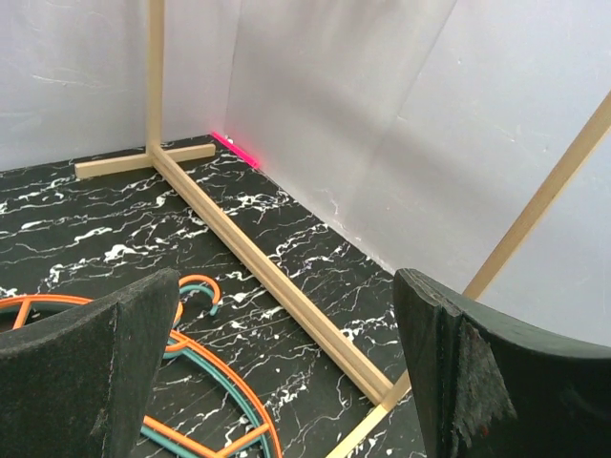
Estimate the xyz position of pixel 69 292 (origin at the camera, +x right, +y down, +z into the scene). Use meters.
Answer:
(-0.298, 0.075, 0.468)

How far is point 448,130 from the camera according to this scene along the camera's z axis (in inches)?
21.60

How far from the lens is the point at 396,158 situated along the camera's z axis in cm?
61.7

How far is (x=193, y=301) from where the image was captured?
19.94 inches

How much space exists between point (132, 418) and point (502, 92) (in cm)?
54.7

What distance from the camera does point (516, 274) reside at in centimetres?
53.7

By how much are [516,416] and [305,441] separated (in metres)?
0.39

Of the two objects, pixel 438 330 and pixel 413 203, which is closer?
pixel 438 330

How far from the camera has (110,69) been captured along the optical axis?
64.9cm

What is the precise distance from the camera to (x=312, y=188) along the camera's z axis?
0.76 meters

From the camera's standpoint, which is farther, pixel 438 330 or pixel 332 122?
pixel 332 122

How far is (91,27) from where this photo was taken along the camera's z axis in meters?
0.59

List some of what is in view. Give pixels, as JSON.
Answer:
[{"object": "orange hanger", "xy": [195, 278]}, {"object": "teal hanger", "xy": [230, 385]}]

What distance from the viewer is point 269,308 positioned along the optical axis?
53.1cm

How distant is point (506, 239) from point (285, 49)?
58.7cm

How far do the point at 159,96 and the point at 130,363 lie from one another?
0.64 metres

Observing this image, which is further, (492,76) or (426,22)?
(426,22)

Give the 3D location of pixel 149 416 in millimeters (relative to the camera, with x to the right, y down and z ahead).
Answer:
(-161, 189, 382)
